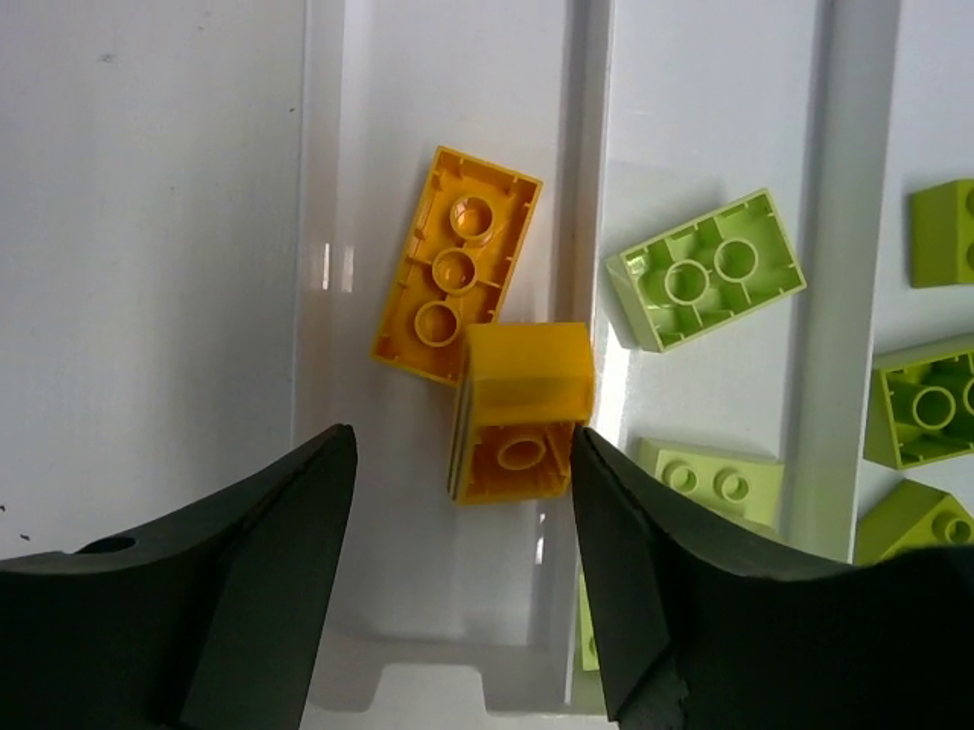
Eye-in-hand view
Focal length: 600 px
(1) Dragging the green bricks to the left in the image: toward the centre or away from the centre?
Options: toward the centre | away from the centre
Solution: toward the centre
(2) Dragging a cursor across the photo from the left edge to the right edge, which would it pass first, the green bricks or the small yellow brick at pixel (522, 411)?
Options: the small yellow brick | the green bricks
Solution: the small yellow brick
